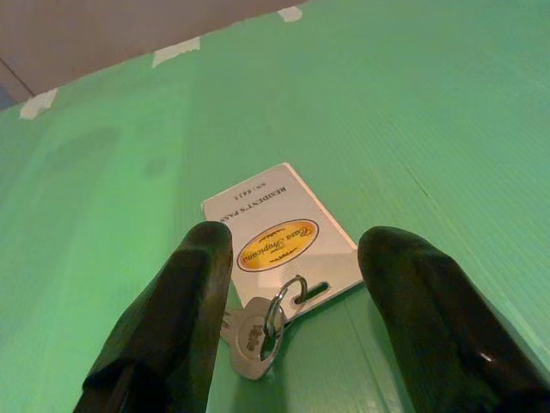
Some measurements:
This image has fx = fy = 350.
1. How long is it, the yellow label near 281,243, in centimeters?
Approx. 4 cm
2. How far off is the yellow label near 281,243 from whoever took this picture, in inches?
Approx. 6 in
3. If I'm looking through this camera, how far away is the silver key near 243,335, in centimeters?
Approx. 13 cm
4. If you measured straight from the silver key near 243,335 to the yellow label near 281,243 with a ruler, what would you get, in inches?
Approx. 2 in
